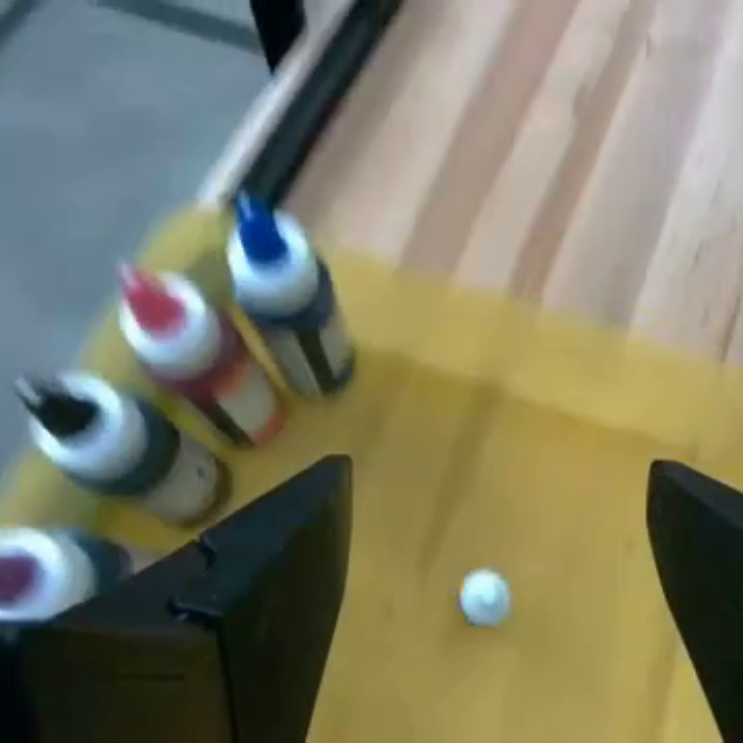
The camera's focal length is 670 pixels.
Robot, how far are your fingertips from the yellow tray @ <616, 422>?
Roughly 199mm
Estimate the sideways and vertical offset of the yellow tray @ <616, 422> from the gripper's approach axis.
62mm right; 65mm down
